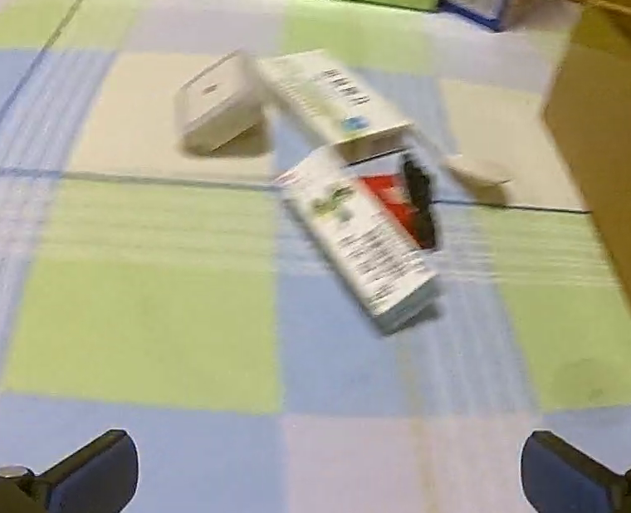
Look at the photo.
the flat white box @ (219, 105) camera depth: 41 cm
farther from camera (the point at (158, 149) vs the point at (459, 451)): The point at (158, 149)
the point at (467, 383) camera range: 33 cm
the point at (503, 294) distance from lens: 38 cm
